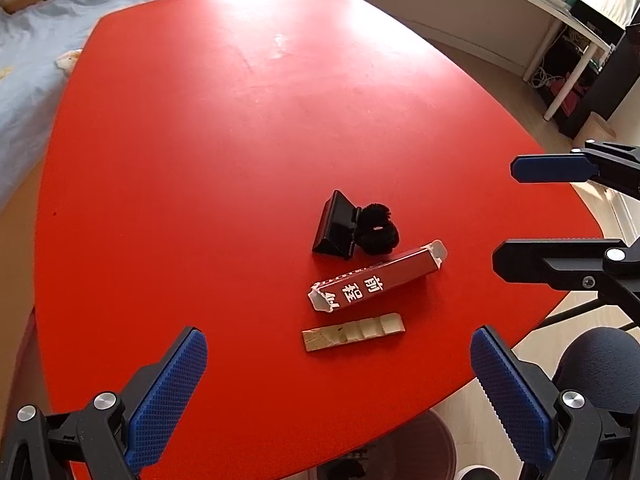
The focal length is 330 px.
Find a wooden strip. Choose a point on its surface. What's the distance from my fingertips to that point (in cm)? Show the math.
Where the fingertips would meet: at (338, 327), depth: about 13.1 cm
Wooden strip: at (322, 338), depth: about 17.5 cm
Forward = object depth - fingertip depth = 17.5 - 13.1 = 4.4 cm
Right of the fingertips: about -0.9 cm
Down from the fingertips: about 1.8 cm
Total distance = sqrt(forward^2 + right^2 + down^2) = sqrt(4.4^2 + (-0.9)^2 + 1.8^2) = 4.8 cm
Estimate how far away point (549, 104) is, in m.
1.57
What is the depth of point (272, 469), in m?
0.13
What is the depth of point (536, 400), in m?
0.07
